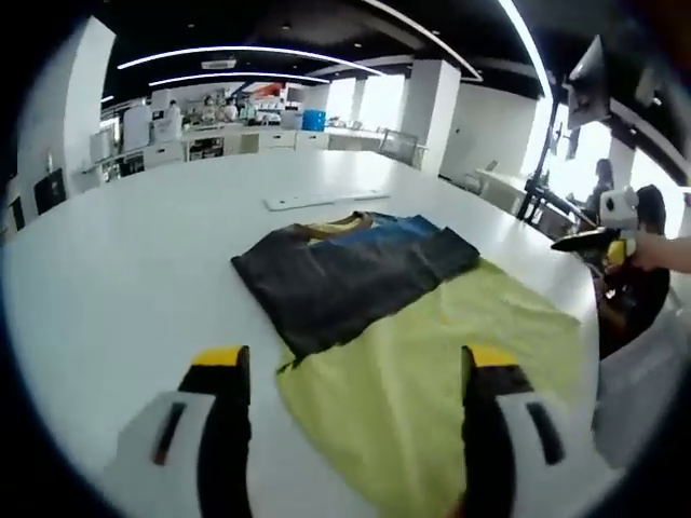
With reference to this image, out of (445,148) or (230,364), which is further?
(445,148)

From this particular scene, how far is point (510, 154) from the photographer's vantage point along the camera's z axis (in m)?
3.616

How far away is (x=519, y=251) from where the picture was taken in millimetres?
424

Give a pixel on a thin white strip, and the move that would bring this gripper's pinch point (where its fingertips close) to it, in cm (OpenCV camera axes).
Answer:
(313, 200), offset (-8.0, -15.7, 32.2)

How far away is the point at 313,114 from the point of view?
7.527 ft

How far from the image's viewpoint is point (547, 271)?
37.0 centimetres

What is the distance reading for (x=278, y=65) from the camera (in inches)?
181.22

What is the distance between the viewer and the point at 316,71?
17.523 feet

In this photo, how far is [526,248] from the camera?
0.449 metres

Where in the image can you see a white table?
[119, 270]

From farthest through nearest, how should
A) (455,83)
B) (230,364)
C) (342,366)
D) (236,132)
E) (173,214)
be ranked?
(455,83), (236,132), (173,214), (342,366), (230,364)

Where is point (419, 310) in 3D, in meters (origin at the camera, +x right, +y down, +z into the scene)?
(0.070, 0.062, 0.232)

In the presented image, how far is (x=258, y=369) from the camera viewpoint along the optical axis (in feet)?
0.497

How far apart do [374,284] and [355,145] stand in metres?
3.214

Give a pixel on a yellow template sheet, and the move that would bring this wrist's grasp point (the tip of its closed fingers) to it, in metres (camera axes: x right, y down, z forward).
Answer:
(443,367), offset (0.082, 0.052, 0.049)

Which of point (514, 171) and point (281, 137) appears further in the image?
point (514, 171)

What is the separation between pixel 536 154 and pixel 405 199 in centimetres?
476.4

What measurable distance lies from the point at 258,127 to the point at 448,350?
2971 millimetres

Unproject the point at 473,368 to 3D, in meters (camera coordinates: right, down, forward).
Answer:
(0.051, 0.049, 0.078)

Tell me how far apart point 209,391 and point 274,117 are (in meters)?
6.229

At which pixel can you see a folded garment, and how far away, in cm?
(346, 270), 26.4 cm
